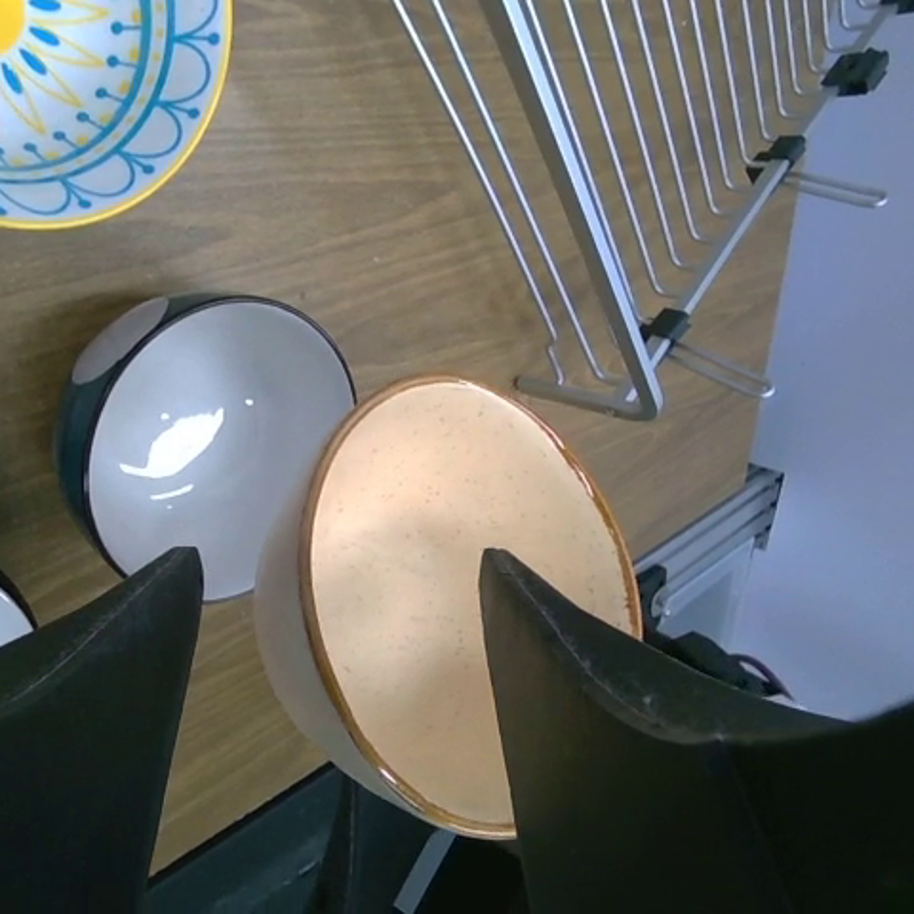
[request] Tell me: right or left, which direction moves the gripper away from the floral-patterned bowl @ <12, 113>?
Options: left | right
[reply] right
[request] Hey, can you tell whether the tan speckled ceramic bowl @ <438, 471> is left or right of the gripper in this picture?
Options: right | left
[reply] right
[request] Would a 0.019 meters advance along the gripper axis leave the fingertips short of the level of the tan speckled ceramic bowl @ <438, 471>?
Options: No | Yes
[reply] Yes
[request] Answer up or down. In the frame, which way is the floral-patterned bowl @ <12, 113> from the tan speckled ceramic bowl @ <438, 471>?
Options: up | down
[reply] up
